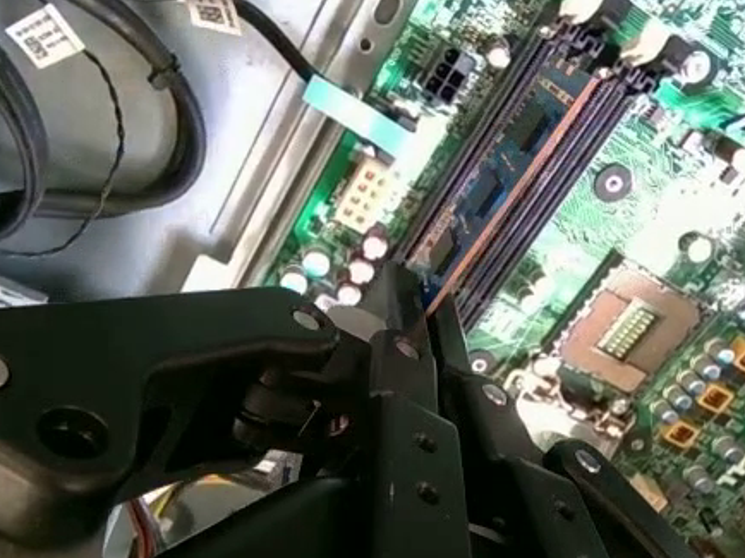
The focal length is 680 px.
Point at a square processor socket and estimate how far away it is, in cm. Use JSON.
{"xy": [632, 325], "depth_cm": 23.6}
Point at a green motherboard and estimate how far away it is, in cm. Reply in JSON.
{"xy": [697, 304], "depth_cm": 23.1}
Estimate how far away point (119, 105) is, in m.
0.186
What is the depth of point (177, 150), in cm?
21.0
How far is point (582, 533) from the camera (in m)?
0.088
